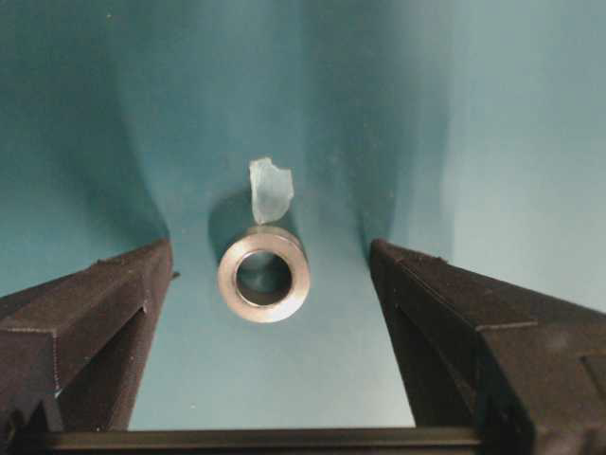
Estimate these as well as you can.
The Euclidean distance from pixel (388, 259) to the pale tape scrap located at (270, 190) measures 4 cm.
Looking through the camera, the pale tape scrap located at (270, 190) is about 16 cm away.
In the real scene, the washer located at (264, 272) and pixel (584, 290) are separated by 9 cm, point to point.
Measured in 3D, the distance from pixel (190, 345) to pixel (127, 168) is 5 cm.
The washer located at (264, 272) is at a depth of 16 cm.
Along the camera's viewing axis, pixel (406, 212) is 16 cm out.
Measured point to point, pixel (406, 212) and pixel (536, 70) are 5 cm apart.
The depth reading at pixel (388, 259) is 15 cm.
